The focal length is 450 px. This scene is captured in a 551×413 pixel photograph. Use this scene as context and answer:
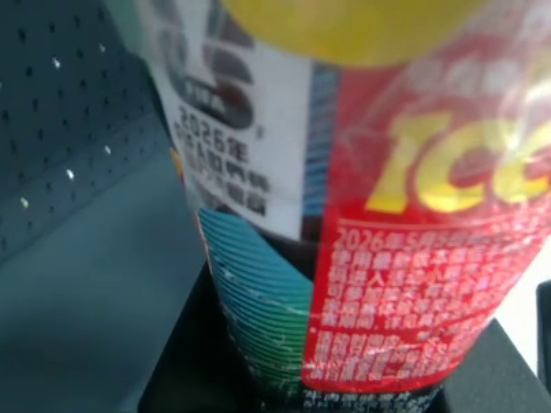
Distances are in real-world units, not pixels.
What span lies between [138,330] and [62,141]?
16.1cm

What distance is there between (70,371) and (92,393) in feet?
0.07

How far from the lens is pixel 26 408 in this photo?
0.27 meters

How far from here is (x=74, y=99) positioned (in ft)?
1.17

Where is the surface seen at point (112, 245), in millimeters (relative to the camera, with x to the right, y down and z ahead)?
(-140, 34, 394)

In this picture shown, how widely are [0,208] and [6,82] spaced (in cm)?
9.0

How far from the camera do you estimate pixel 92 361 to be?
0.991ft

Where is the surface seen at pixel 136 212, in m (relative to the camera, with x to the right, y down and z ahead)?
(-0.133, 0.006, 0.439)

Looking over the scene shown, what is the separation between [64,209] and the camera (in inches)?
15.48

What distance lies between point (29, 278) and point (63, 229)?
0.06 m

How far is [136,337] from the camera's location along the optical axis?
0.32 m

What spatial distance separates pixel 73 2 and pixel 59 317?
225mm

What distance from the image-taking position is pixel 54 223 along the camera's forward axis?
385mm

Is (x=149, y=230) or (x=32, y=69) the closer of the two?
(x=32, y=69)

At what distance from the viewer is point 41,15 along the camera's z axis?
12.03 inches

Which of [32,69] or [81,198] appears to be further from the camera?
[81,198]

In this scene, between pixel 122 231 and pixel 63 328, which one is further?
pixel 122 231

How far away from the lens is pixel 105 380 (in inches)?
11.54

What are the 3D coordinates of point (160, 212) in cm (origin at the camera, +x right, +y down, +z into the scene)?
(-11.2, 0.6, 44.8)

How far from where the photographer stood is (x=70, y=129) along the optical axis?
14.37 inches

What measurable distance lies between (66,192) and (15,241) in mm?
58
